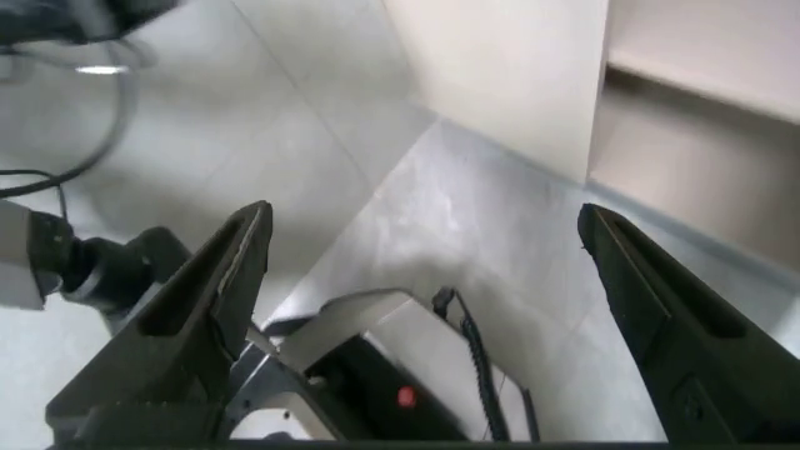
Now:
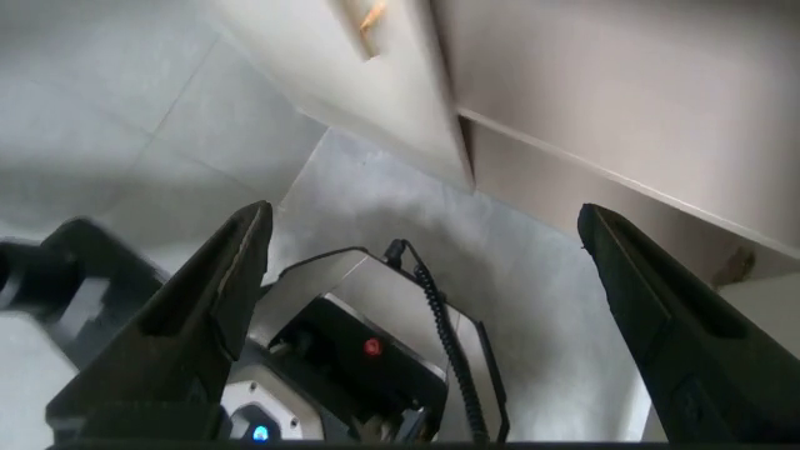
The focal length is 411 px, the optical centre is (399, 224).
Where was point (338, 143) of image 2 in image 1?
[445, 137]
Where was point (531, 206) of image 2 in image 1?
[653, 200]
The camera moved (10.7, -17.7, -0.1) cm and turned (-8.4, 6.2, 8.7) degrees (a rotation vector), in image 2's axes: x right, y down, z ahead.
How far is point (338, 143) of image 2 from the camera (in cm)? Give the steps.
In image 1: (445, 137)
Lens distortion: small
Without the rotation = (445, 137) rotated by (8.4, -6.2, -8.7) degrees = (383, 69)
Parallax in y = 69 - 143 = -74 px
Pixels from centre = 69 - 224 = -155 px
Depth = (focal length * move down - pixels from centre * move ahead) / parallax = (411 * (-17.7) - (-155) * (-0.1)) / (-74) = (-7274.7 - 15.5) / (-74) = -7290.2 / (-74) = 98.5 cm
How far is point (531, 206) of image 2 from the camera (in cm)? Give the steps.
In image 1: (653, 200)
Lens distortion: small
Without the rotation = (653, 200) rotated by (8.4, -6.2, -8.7) degrees = (590, 108)
Parallax in y = 108 - 206 = -98 px
Pixels from centre = 108 - 224 = -116 px
Depth = (focal length * move down - pixels from centre * move ahead) / parallax = (411 * (-17.7) - (-116) * (-0.1)) / (-98) = (-7274.7 - 11.6) / (-98) = -7286.3 / (-98) = 74.4 cm
